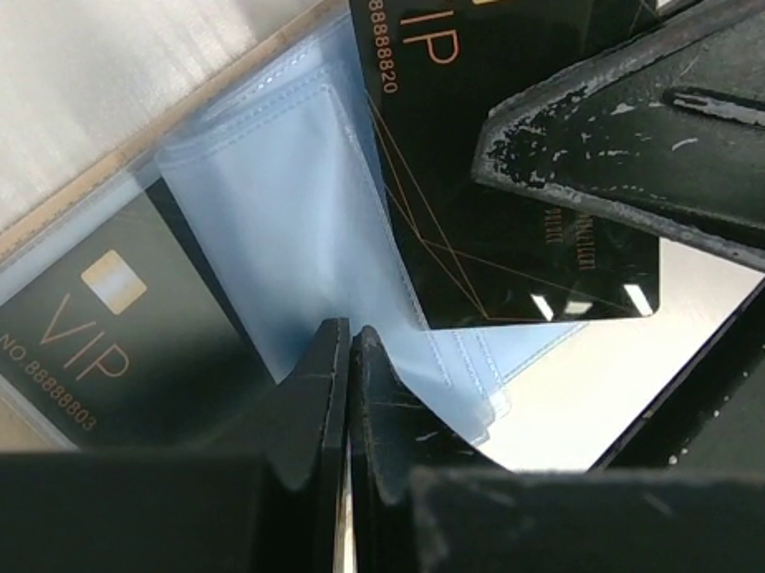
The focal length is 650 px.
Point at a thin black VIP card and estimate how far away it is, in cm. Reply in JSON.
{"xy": [126, 345], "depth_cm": 13.0}
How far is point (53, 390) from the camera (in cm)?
12.7
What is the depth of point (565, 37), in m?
0.117
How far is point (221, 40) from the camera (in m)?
0.140
